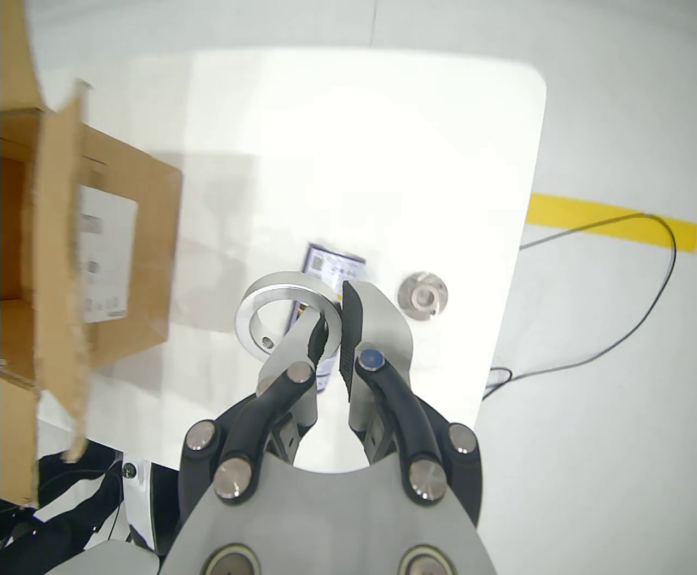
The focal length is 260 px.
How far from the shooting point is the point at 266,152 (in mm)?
323

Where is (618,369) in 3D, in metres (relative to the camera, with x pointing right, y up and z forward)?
(0.842, -0.275, 0.775)

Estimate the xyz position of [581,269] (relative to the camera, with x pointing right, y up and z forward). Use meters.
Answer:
(0.703, 0.033, 0.771)

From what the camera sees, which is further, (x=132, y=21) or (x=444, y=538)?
(x=132, y=21)

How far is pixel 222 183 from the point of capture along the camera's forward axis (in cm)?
33.4

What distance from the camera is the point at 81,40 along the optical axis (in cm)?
96.1

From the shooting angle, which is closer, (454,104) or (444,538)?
(444,538)

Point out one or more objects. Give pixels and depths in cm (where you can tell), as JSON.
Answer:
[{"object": "metal ring", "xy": [283, 310]}, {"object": "spray can", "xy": [333, 266], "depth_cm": 26.0}, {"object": "small round metal flange", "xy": [422, 295], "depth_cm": 31.2}, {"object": "black cable", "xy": [664, 286]}]

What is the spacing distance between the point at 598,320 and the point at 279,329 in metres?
0.953

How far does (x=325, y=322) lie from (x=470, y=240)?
0.249 metres

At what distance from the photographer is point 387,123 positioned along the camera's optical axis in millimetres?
303

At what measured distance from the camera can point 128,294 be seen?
283 millimetres

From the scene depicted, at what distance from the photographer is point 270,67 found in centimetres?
31.4

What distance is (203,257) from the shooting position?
34.6 cm

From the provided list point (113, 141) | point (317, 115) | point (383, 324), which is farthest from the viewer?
point (317, 115)

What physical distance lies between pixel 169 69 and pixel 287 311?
1.190 ft

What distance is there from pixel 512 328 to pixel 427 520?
89.5 cm

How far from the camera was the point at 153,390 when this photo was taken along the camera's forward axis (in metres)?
0.374
